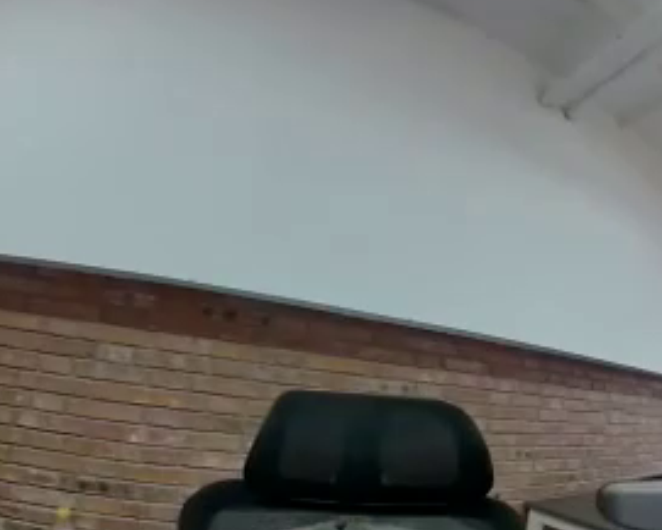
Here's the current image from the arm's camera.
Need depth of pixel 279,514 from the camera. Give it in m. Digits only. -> 0.425
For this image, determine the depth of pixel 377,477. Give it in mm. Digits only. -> 444
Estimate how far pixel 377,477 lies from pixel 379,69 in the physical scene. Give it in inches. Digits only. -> 57.8
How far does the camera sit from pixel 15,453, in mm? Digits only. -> 777
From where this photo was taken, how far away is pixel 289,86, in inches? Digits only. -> 50.0
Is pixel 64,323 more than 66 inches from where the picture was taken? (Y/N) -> N
